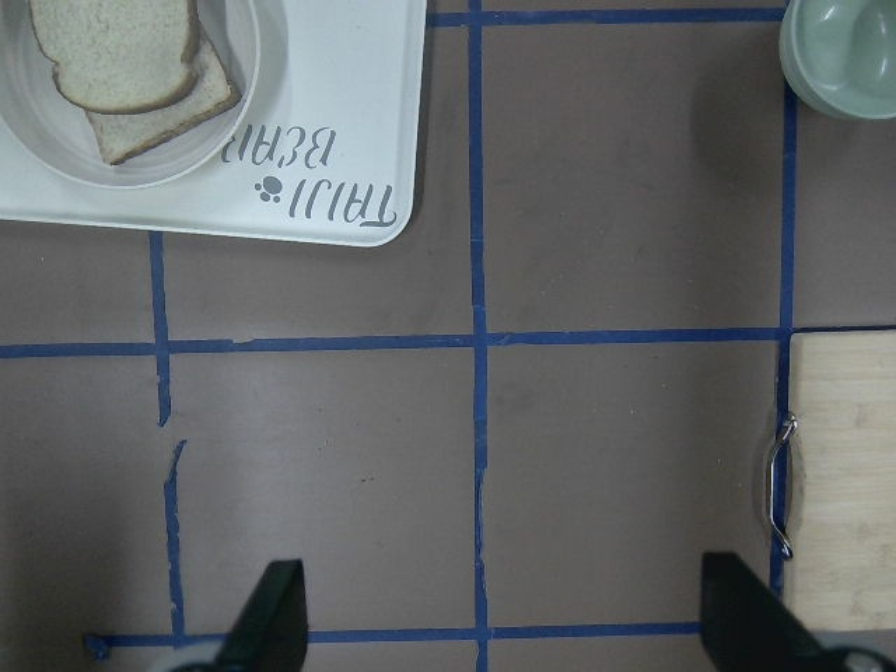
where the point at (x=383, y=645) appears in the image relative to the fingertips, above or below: below
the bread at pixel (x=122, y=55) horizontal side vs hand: left
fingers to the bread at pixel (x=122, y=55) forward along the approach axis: 302 millimetres
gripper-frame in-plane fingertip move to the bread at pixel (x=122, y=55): 234 millimetres to the left; 215 millimetres up
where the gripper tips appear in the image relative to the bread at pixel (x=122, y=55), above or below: below
